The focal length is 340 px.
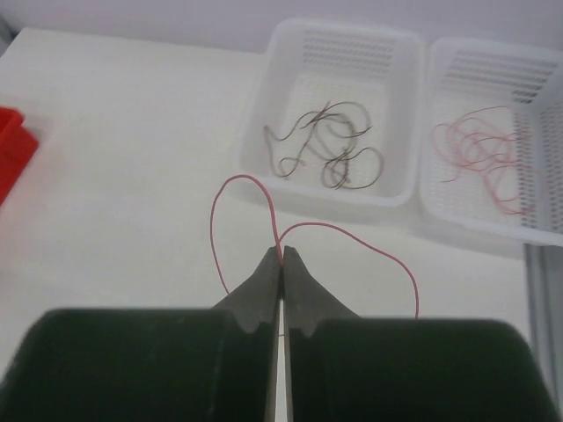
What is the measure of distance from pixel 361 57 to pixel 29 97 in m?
0.691

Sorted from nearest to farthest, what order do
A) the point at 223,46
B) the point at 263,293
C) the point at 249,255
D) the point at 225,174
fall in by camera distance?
1. the point at 263,293
2. the point at 249,255
3. the point at 225,174
4. the point at 223,46

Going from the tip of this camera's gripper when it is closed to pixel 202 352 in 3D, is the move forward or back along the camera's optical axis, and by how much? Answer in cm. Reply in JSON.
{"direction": "back", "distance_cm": 11.7}

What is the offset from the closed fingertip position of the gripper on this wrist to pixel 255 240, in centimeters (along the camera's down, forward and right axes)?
(2.3, 40.9, -4.2)

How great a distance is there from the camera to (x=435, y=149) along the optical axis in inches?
24.09

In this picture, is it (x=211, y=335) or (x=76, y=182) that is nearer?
(x=211, y=335)

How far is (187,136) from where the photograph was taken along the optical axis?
653mm

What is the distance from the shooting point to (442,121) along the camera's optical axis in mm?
637

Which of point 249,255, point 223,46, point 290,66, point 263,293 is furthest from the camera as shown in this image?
point 223,46

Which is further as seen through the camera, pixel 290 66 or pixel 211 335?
pixel 290 66

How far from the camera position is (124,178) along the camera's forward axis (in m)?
0.620

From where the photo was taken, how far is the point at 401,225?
0.560m

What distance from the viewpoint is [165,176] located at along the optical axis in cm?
61.7

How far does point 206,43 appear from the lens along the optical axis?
746mm

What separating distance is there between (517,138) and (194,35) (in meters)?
0.675

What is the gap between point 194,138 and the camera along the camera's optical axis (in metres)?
0.651

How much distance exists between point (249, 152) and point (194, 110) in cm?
21.4

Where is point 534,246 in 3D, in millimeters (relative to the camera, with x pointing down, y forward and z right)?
(49, 544, 403)

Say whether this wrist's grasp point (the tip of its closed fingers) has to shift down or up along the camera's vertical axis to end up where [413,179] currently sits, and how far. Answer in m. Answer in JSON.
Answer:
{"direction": "up", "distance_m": 0.068}

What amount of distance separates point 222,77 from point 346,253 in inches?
17.67

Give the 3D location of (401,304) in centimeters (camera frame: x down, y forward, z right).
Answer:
(13.2, 50.8, 17.7)

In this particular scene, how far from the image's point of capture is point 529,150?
1.997 ft

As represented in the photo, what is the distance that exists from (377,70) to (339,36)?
99 mm

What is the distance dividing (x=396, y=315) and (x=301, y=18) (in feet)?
1.780

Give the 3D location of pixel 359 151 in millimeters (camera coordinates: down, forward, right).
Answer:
(-115, 616, 138)

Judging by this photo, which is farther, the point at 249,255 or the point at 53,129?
the point at 53,129

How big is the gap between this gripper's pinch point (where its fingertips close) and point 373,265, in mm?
414
